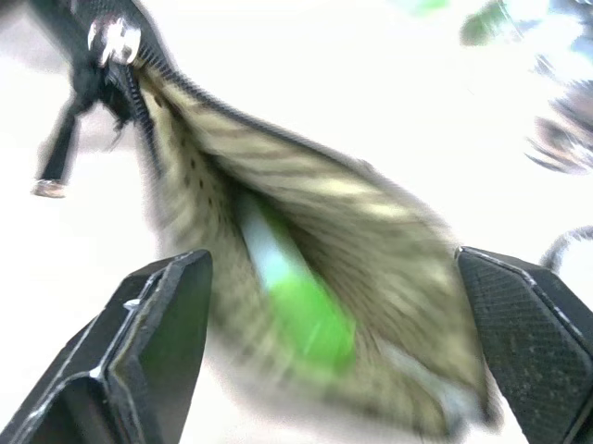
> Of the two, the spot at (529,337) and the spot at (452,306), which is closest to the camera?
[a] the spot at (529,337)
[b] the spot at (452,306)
a
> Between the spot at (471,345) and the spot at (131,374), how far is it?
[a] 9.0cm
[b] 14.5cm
a
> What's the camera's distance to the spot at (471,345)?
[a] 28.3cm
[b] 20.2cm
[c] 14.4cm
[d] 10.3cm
d
